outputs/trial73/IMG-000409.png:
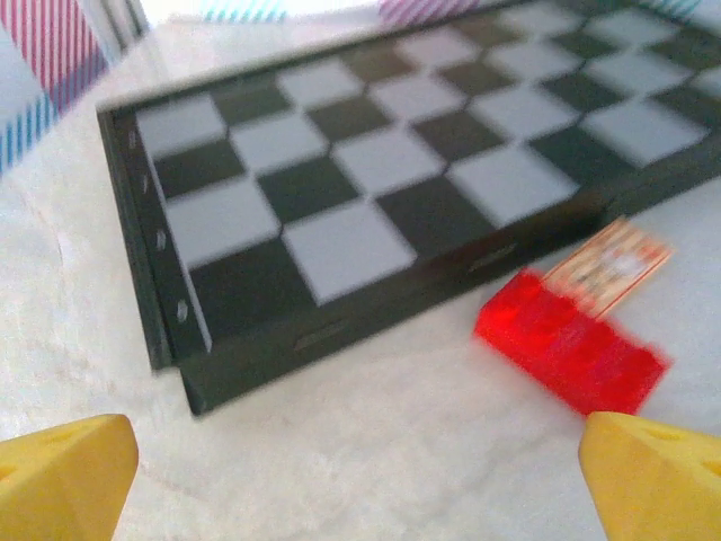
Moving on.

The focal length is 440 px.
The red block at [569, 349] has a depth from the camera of 16.3 centimeters.
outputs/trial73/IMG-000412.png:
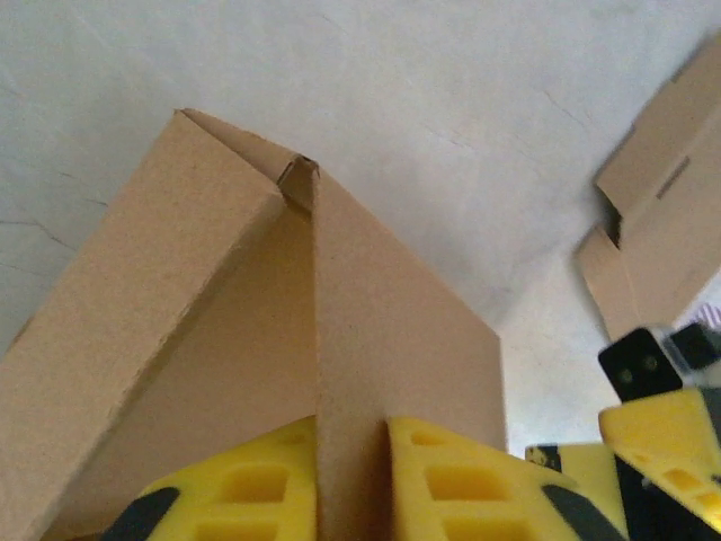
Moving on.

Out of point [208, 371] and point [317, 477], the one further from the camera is point [208, 371].
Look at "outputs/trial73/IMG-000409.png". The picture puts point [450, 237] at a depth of 17.3 centimeters.
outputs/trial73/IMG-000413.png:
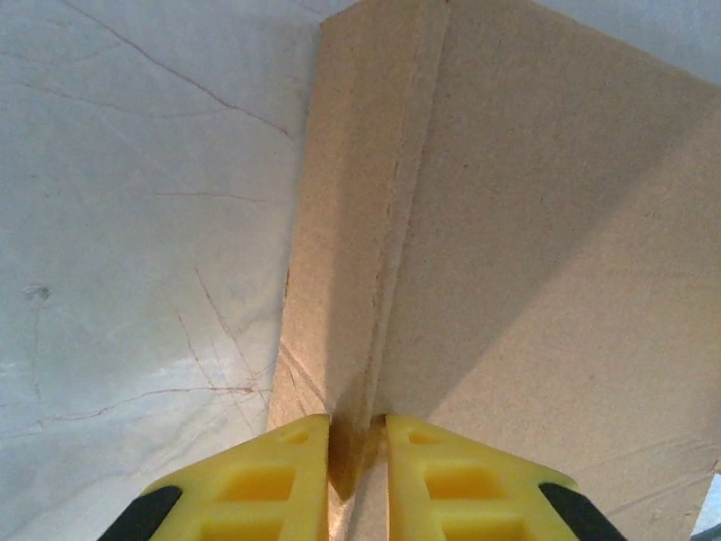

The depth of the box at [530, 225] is 8.8 centimeters.
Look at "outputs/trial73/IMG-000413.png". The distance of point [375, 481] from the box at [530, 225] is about 6.0 centimeters.
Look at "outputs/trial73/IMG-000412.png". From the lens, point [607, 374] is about 26.7 centimeters away.
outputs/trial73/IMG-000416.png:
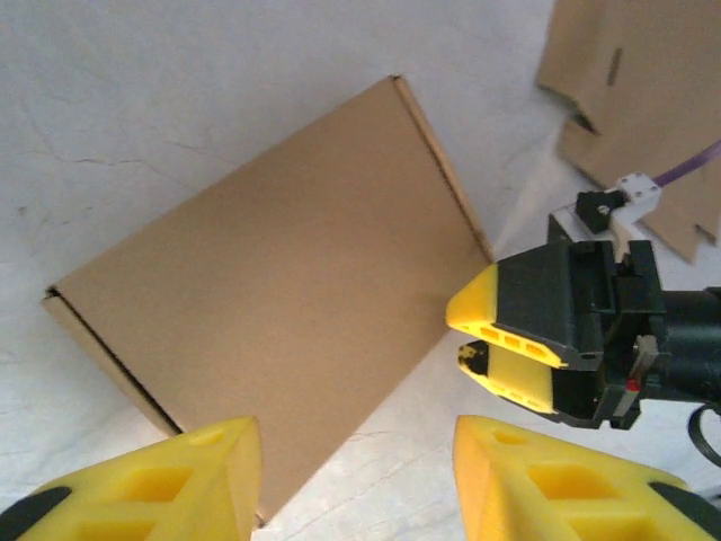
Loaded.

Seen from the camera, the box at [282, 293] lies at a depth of 20.9 centimeters.
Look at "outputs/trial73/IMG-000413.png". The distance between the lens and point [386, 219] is 7.2 centimeters.
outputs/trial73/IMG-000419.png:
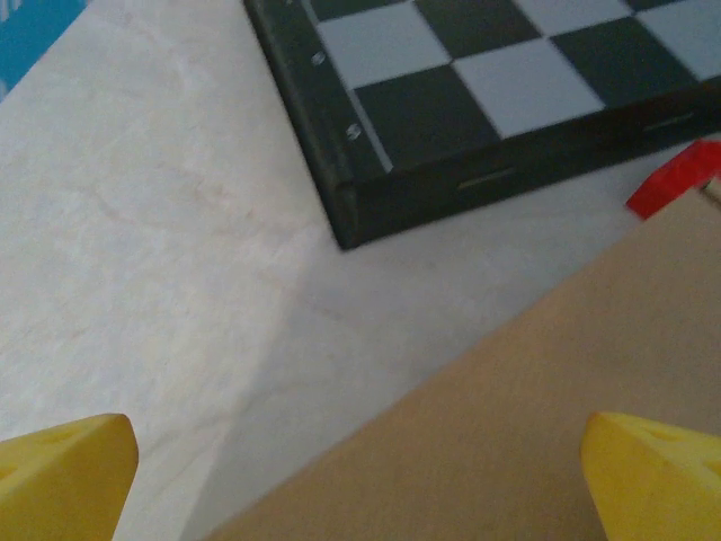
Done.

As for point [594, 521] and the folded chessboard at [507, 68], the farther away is the folded chessboard at [507, 68].
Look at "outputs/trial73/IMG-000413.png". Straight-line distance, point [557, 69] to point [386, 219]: 4.3 centimeters.
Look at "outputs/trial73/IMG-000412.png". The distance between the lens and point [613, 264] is 35.1 centimeters.
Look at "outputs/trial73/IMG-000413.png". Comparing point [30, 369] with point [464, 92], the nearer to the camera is point [464, 92].
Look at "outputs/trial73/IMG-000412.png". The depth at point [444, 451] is 7.3 centimeters.
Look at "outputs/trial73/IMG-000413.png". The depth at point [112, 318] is 9.8 centimeters.
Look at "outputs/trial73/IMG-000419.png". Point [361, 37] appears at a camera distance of 16.9 centimeters.
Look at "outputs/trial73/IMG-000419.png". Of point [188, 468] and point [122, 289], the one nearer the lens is point [188, 468].
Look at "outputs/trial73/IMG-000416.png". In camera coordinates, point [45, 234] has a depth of 19.7 centimeters.
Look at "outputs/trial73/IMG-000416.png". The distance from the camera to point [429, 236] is 25.3 centimeters.
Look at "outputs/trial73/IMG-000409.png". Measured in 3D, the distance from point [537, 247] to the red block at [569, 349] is 5.4 centimeters.
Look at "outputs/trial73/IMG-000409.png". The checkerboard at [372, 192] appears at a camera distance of 19.1 centimeters.
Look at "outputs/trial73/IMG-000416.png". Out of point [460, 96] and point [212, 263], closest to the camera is point [212, 263].
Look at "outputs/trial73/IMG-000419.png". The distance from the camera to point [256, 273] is 17.0 centimeters.
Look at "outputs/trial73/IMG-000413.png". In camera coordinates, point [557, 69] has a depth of 8.0 centimeters.
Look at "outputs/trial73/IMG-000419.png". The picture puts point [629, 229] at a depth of 17.5 centimeters.
